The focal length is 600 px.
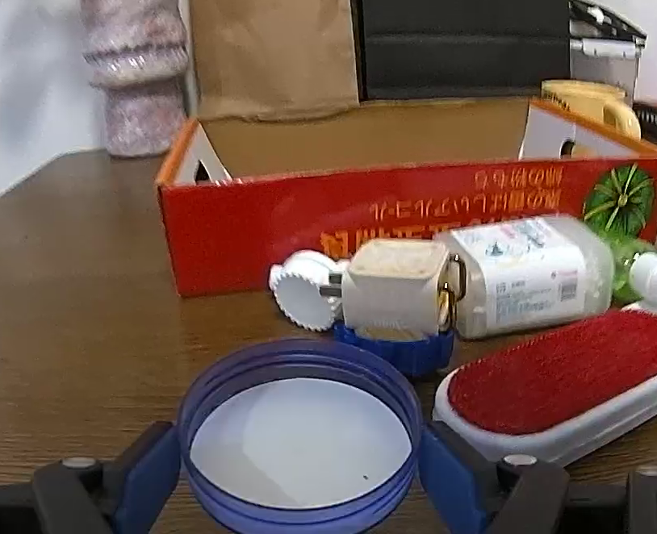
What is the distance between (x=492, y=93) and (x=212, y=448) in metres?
0.621

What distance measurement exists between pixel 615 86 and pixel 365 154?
1.236 ft

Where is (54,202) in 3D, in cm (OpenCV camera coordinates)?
(-27.6, -6.7, 56.2)

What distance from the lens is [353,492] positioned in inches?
5.45

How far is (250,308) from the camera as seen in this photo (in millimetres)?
337

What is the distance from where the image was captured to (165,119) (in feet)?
2.316

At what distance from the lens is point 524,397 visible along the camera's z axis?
0.206 metres

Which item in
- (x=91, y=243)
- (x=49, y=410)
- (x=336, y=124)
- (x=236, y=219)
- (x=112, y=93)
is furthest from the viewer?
(x=112, y=93)

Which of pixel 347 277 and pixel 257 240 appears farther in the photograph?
pixel 257 240

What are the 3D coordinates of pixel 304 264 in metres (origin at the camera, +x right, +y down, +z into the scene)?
(-0.012, -0.001, 0.296)

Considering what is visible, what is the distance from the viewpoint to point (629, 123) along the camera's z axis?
52.4 cm

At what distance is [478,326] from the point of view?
283mm

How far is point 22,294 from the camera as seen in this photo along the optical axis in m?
0.369

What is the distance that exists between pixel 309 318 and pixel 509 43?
50.3 cm

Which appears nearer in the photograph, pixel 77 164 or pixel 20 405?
pixel 20 405

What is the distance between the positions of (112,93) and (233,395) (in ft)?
2.022

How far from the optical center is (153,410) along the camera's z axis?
0.832ft
